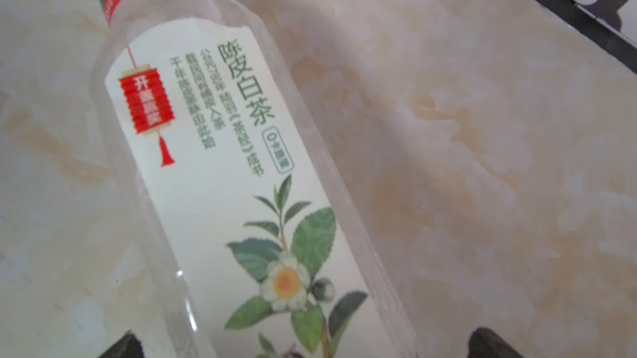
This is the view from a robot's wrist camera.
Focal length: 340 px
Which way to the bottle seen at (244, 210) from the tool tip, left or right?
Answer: left
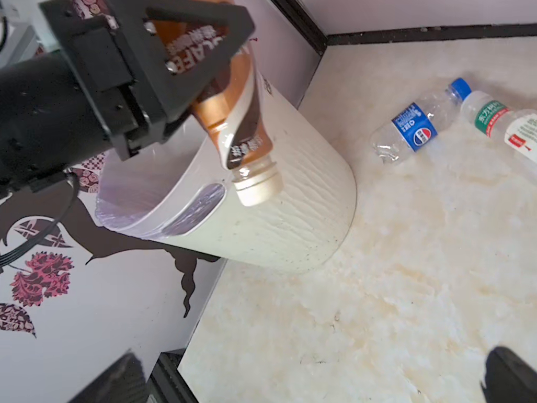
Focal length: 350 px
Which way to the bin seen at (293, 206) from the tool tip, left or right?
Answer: left
